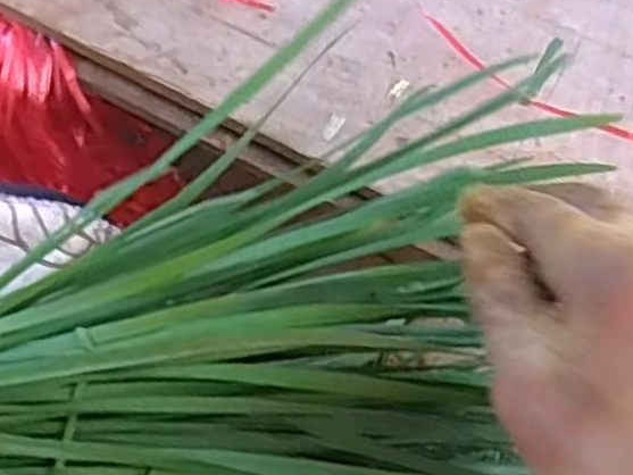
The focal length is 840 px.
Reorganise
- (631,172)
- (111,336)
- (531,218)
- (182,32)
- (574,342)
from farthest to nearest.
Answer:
(182,32) > (631,172) > (111,336) > (531,218) > (574,342)

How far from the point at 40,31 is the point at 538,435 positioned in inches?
16.00

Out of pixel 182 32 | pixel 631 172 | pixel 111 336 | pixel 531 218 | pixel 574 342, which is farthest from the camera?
pixel 182 32

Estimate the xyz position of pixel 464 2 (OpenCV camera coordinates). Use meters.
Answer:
(0.093, -0.147, 0.521)

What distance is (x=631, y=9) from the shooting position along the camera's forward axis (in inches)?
20.47

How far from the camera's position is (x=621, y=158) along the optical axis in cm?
46.5

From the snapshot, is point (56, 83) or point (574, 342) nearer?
point (574, 342)

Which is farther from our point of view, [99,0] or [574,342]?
[99,0]

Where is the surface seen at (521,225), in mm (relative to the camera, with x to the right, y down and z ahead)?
(65, -4, 263)

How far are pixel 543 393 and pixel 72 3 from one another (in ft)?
1.308

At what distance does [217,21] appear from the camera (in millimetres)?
513

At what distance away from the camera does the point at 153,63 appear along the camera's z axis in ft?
1.619

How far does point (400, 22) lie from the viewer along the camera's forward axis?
1.679 feet

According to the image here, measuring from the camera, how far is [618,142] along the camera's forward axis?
471mm

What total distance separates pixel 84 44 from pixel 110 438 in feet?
0.894

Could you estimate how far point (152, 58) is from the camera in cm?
49.6

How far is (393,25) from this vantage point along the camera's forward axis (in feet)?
1.674

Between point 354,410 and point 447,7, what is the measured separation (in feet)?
0.973

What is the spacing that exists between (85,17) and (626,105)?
32.4 cm

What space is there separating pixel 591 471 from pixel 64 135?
407mm

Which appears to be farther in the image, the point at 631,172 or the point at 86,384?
the point at 631,172

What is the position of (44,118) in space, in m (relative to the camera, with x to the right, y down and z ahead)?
(-0.165, -0.072, 0.524)

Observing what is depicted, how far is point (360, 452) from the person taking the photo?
12.50 inches
